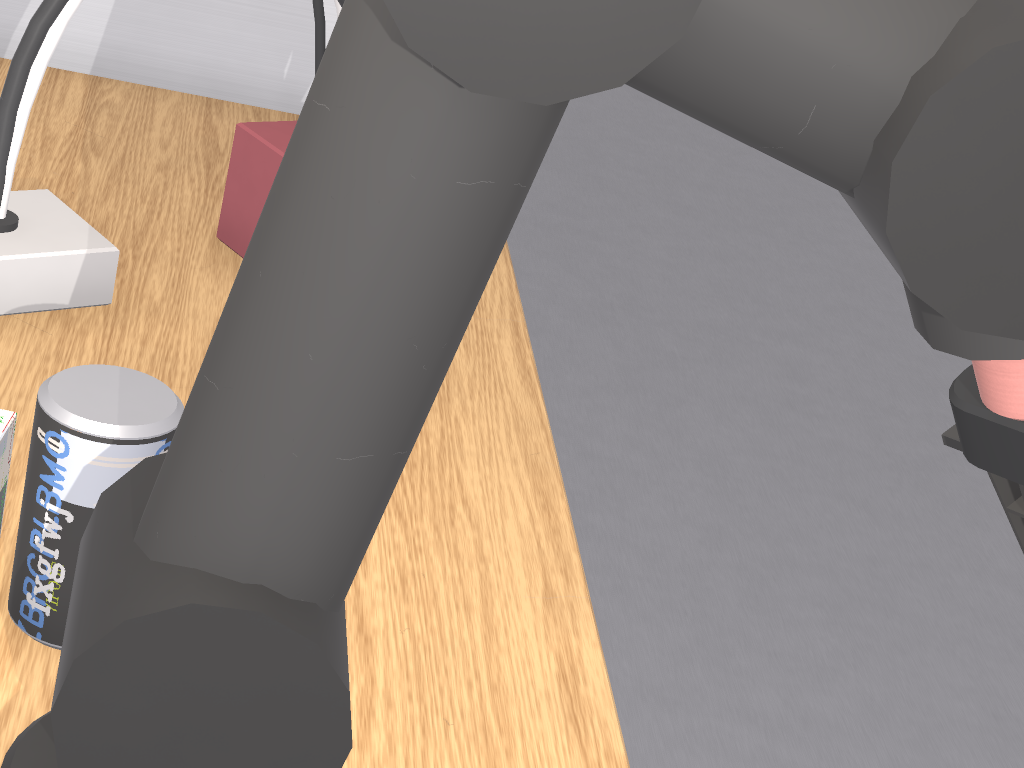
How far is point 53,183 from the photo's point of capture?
4.587 ft

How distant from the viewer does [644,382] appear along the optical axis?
3.341 meters

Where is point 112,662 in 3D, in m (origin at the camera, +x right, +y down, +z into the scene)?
(-0.140, 0.098, 0.675)

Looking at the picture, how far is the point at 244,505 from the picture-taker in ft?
2.218

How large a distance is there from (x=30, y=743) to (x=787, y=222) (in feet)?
12.012

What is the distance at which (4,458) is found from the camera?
92.4 centimetres

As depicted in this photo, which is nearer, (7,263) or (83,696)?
(83,696)

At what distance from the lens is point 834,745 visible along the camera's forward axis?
8.068 feet

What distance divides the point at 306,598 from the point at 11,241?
0.569 metres

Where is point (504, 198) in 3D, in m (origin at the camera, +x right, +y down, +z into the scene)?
(-0.003, -0.062, 0.643)

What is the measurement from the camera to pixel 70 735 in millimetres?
687

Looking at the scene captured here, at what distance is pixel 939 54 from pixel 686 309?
3078mm

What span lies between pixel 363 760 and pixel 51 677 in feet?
0.482

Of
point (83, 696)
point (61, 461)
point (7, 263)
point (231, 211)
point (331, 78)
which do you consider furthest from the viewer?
point (231, 211)

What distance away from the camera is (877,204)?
2.084 ft

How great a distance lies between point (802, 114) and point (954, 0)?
64 millimetres

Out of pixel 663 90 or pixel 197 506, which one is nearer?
pixel 663 90

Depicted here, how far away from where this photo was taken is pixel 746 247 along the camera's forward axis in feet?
13.436

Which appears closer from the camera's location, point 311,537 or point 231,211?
point 311,537

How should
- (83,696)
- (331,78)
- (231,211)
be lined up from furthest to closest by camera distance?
(231,211) → (83,696) → (331,78)

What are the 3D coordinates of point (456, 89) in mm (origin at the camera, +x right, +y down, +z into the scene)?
(-18, -94, 613)

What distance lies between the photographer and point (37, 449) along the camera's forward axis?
2.828 feet

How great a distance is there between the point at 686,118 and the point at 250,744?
4.282 m
